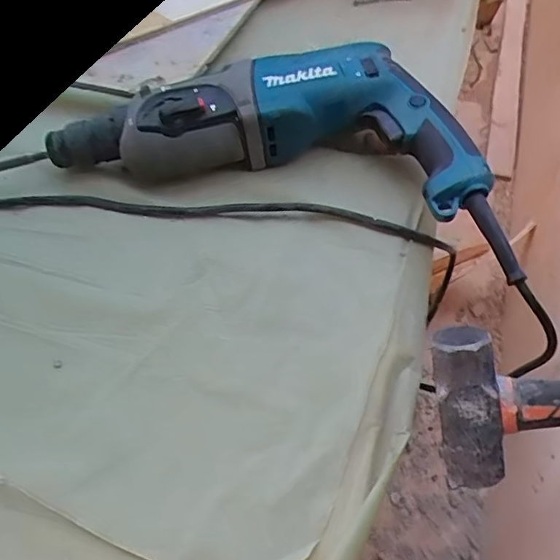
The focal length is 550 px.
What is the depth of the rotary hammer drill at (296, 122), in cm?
50.1
